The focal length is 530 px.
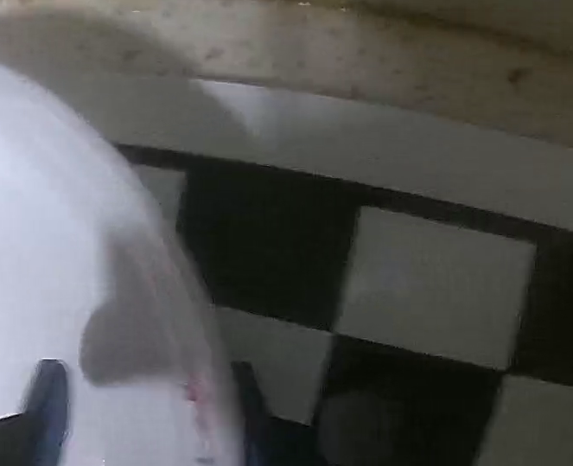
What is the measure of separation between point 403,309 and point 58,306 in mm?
85

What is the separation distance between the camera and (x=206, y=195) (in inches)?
5.18

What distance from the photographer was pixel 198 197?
0.434 feet

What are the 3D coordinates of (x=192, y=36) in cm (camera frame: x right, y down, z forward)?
(-2.3, -5.1, 13.2)

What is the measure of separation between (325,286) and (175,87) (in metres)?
0.06

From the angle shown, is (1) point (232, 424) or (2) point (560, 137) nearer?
(1) point (232, 424)

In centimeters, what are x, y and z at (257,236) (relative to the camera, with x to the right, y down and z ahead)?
(-0.7, 0.1, 12.9)

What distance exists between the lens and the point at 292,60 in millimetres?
128

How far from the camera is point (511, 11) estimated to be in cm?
11.0

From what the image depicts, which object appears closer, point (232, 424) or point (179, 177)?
point (232, 424)

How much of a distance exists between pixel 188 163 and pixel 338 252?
0.142 ft

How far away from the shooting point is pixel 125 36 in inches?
5.32

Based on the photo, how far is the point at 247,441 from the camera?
9.2 cm

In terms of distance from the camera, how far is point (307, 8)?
0.13m

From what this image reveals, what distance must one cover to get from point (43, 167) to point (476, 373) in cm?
11.5

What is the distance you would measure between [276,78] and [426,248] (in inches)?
2.13

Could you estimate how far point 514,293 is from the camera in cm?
11.9

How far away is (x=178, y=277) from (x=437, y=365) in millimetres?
65

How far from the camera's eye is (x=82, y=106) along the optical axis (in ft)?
0.45

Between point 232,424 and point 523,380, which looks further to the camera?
point 523,380

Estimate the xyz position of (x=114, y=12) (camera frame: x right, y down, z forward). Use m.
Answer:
(-0.045, -0.062, 0.135)
